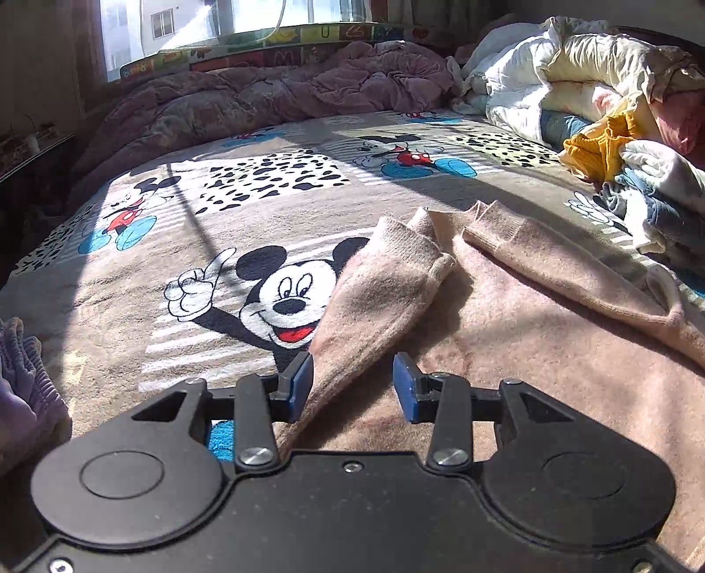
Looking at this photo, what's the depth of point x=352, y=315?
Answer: Depth: 23.9 cm.
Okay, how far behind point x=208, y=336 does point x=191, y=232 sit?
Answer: Depth difference is 16.9 cm.
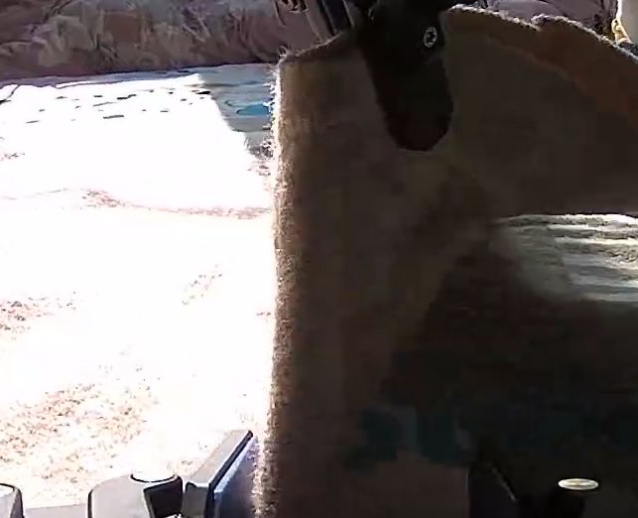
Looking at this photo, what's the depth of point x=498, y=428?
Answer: Depth: 18.3 cm.
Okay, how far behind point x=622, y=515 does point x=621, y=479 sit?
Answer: Depth difference is 7.8 cm.
